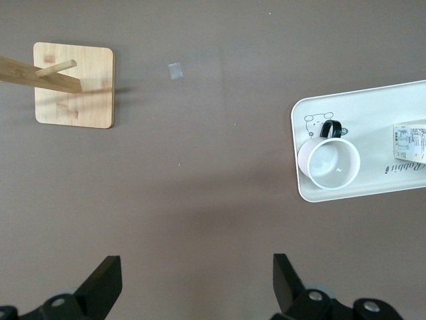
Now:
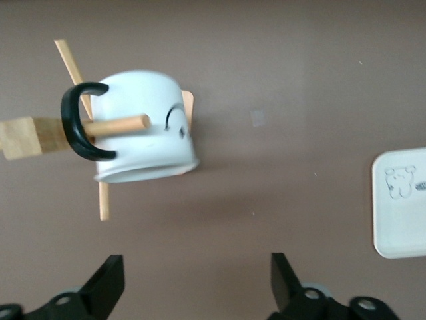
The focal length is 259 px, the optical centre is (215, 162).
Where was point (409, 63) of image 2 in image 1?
[317, 9]
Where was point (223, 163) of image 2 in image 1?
[147, 115]
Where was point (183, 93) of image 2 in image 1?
[102, 49]
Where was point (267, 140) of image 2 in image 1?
[186, 91]
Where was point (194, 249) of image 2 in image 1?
[127, 200]
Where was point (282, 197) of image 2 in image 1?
[205, 146]
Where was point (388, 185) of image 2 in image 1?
[308, 131]
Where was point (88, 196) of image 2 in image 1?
[25, 153]
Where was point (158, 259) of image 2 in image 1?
[93, 211]
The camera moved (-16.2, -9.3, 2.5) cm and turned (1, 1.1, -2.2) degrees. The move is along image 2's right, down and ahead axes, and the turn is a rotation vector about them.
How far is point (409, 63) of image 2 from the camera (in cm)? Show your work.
Same point in image 1: (317, 9)
Lens distortion: small
Without the rotation = (317, 9) rotated by (-1, -1.1, 2.2) degrees = (316, 20)
Disparity in x = 316 - 409 = -93 px
Pixels from centre = 316 - 215 = 101 px
Depth = (focal length * move right - pixels from centre * move ahead) / disparity = (259 * (-16.2) - 101 * 2.5) / (-93) = (-4195.8 - 252.5) / (-93) = -4448.3 / (-93) = 47.8 cm
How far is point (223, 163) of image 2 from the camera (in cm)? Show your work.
Same point in image 1: (147, 115)
Lens distortion: small
Without the rotation = (147, 115) rotated by (-1, -1.1, 2.2) degrees = (144, 117)
Disparity in x = 144 - 223 = -79 px
Pixels from centre = 144 - 215 = -71 px
Depth = (focal length * move right - pixels from centre * move ahead) / disparity = (259 * (-16.2) - (-71) * 2.5) / (-79) = (-4195.8 - (-177.5)) / (-79) = -4018.3 / (-79) = 50.9 cm
